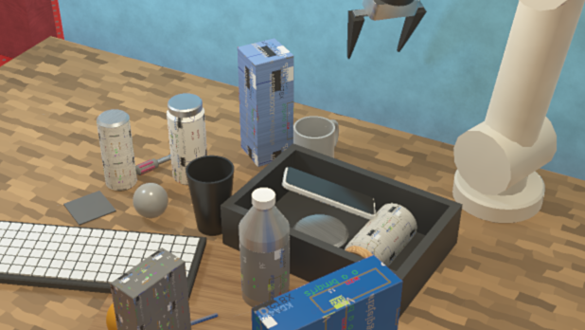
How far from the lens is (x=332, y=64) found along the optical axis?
166.4 cm

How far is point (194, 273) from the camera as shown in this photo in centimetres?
125.8

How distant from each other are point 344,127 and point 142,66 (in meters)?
0.473

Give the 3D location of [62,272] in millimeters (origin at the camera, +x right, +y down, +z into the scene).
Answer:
(-337, 157, 1252)

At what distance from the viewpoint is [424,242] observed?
122.3cm

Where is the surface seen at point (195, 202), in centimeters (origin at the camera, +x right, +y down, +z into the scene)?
(-14.8, 5.7, 131.7)

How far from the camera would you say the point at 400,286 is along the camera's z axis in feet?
3.282

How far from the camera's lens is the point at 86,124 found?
1618 millimetres

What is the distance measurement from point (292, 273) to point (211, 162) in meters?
0.217

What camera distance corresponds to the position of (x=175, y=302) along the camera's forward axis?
104.1 centimetres

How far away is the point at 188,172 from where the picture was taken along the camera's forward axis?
131.8cm

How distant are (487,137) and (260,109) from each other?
37.2 cm

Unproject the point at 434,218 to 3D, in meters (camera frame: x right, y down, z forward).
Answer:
(0.215, 0.081, 1.321)

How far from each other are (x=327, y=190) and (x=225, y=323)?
25.7 centimetres

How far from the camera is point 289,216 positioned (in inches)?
54.49

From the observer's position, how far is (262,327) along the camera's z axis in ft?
3.109
